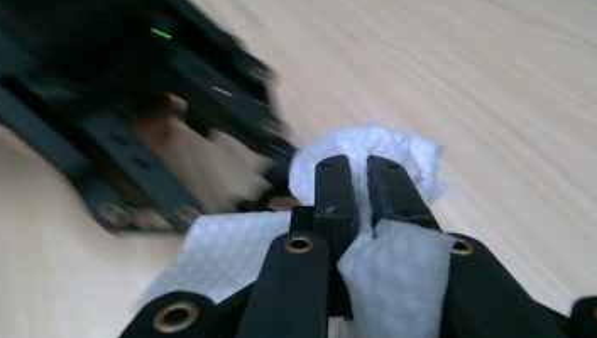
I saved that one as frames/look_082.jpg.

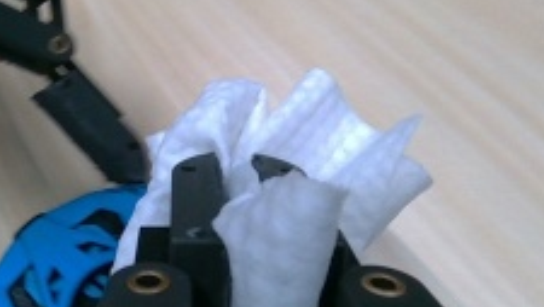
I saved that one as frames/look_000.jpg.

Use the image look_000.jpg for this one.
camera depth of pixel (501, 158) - 20.2cm
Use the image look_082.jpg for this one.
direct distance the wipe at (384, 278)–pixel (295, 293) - 1.6cm
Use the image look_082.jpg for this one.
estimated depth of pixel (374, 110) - 24.2cm
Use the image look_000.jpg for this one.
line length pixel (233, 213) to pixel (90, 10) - 18.5cm
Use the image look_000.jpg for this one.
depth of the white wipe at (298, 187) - 7.0cm
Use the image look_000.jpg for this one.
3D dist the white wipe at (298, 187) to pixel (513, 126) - 16.5cm
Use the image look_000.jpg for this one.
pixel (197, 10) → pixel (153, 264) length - 18.1cm
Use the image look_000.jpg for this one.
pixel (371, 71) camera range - 22.1cm
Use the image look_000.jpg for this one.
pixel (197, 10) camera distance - 23.3cm
